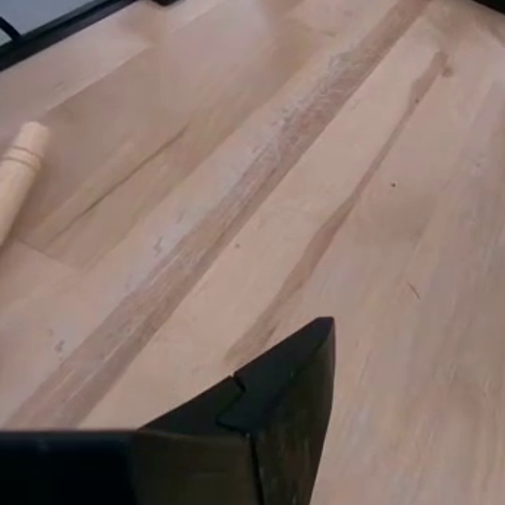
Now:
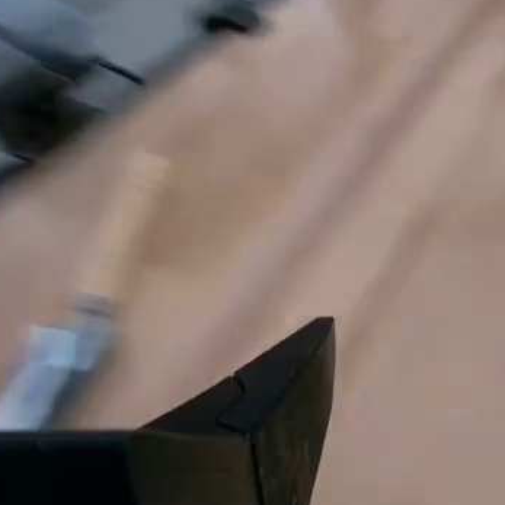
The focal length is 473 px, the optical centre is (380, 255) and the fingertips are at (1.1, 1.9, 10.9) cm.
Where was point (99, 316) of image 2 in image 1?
out of view
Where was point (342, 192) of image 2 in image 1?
[255, 182]
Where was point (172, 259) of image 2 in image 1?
[53, 244]
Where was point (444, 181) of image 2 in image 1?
[360, 180]
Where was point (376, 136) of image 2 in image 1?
[293, 127]
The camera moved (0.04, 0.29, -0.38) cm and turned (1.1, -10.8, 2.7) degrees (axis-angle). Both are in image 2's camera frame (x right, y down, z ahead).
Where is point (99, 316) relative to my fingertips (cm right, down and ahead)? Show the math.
Same point in image 1: out of view, so can't triangulate
Depth ≈ 23.8 cm
Right of the camera ≈ -14.3 cm
Down from the camera ≈ 3.1 cm
Offset = (right, down, depth) − fingertips = (-14.3, 3.1, 23.8) − (1.1, 1.9, 10.9) = (-15.4, 1.2, 12.9) cm
Would the fingertips close on that exact spot? no
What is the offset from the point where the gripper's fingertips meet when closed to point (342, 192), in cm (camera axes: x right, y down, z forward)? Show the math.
Same point in image 1: (255, 182)
Lens distortion: small
With the camera's turn undone = (255, 182) rotated by (-1.1, 10.8, -2.7) degrees = (344, 197)
Disparity in y = 197 − 192 = 5 px, too small to triangulate
Depth ≈ 30.0 cm
Right of the camera = (x − centre x) × depth / focal length = (342 − 380) × 30.0 / 473 = -2.4 cm
Down from the camera = (y − centre y) × depth / focal length = (192 − 255) × 30.0 / 473 = -4.0 cm
Offset = (right, down, depth) − fingertips = (-2.4, -4.0, 30.0) − (1.1, 1.9, 10.9) = (-3.5, -5.9, 19.1) cm
Would the fingertips close on that exact spot? no
